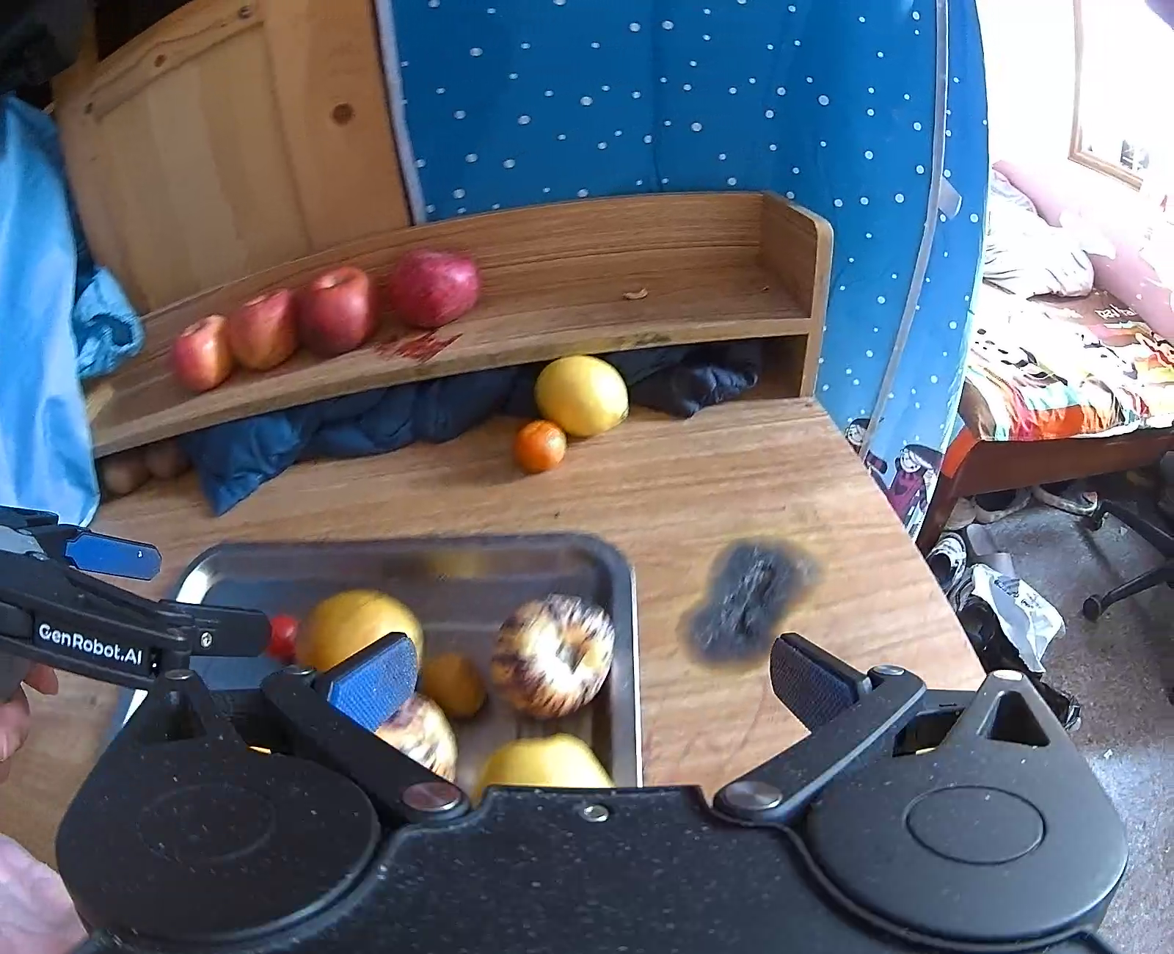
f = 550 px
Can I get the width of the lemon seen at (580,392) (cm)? Approximately 6 cm.
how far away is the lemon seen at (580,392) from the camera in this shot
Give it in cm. Approximately 36 cm.
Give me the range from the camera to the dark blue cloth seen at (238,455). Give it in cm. Approximately 37 cm.
